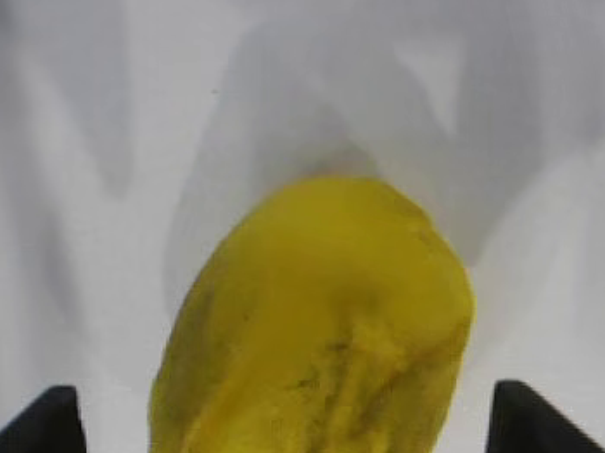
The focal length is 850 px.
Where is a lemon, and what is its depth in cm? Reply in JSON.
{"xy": [308, 382], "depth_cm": 12.5}
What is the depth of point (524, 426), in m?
0.103
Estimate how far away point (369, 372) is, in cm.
12.6
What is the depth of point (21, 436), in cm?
10.0
